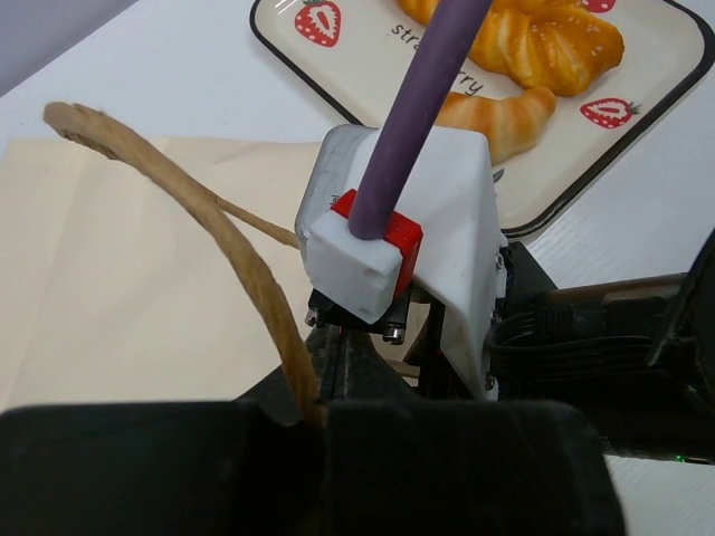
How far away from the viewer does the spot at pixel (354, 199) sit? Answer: 90 mm
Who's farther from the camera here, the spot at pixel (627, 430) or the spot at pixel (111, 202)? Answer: the spot at pixel (111, 202)
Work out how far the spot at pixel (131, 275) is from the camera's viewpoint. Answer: 376 mm
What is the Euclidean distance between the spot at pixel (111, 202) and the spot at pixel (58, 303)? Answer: 100 mm
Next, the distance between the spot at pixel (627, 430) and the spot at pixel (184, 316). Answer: 321 mm
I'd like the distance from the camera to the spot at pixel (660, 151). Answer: 341 mm
